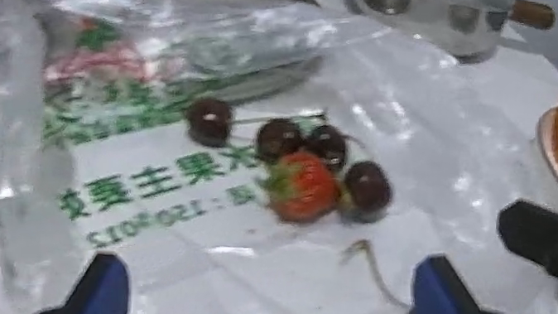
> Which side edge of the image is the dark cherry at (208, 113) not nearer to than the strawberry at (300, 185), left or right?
right
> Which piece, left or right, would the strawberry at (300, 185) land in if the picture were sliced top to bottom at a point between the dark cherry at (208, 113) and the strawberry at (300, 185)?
right
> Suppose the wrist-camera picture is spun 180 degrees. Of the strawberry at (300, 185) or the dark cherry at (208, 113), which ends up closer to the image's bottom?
the dark cherry
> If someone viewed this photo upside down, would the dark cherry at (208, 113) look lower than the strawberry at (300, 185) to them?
yes
